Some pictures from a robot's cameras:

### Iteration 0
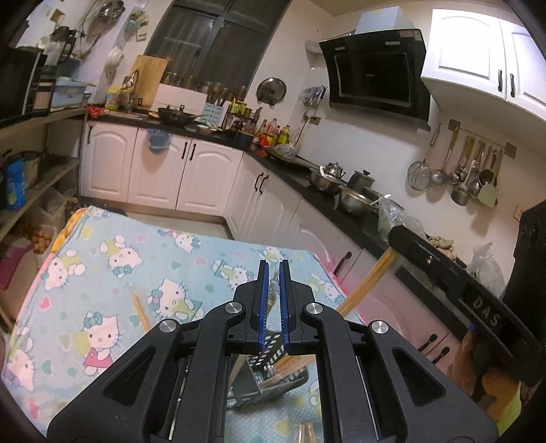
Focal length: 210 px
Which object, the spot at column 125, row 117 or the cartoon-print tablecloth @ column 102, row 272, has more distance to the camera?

The spot at column 125, row 117 is the more distant one.

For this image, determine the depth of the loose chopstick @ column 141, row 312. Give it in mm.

Roughly 159 mm from the viewpoint.

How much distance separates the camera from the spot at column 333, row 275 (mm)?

657 mm or so.


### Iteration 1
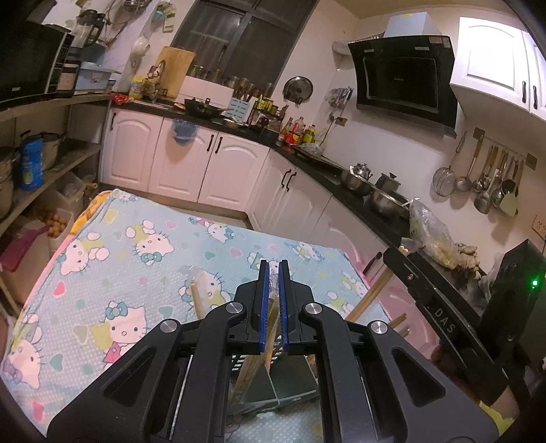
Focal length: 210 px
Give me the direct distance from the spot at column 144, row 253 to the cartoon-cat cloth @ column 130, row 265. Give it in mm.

My estimate is 47 mm.


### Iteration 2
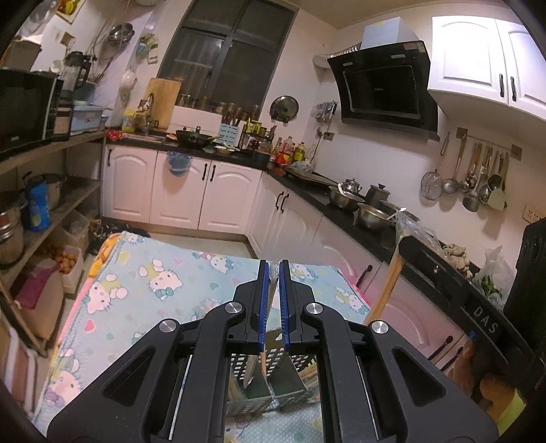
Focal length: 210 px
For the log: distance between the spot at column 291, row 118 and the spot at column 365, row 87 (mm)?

That's roughly 979 mm.

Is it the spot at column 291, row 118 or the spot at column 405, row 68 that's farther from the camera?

The spot at column 291, row 118 is deeper.

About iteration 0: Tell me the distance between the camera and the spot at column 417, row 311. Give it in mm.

Roughly 422 mm from the viewpoint.


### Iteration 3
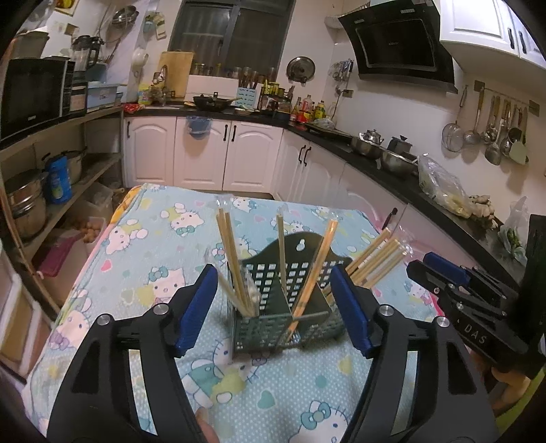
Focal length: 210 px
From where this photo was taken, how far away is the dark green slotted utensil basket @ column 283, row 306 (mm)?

It's roughly 229 mm from the lens.

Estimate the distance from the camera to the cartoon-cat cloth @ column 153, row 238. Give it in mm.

That's 398 mm.

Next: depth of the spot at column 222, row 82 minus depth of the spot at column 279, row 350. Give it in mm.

Something like 1402 mm.

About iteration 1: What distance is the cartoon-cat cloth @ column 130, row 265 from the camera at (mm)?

The camera is 308 mm from the cartoon-cat cloth @ column 130, row 265.

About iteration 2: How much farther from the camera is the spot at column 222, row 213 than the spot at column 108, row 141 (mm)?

Something like 622 mm.

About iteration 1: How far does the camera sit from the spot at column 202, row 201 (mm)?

Close to 1609 mm.

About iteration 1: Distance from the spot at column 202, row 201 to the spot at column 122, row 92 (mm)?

Around 1237 mm, point to point.

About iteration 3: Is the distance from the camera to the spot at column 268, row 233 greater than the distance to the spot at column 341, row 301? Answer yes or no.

Yes.

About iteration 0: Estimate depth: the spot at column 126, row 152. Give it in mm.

Estimated at 1151 mm.

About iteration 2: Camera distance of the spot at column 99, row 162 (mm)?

Around 1084 mm.

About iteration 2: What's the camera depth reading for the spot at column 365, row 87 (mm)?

It's about 1172 mm away.

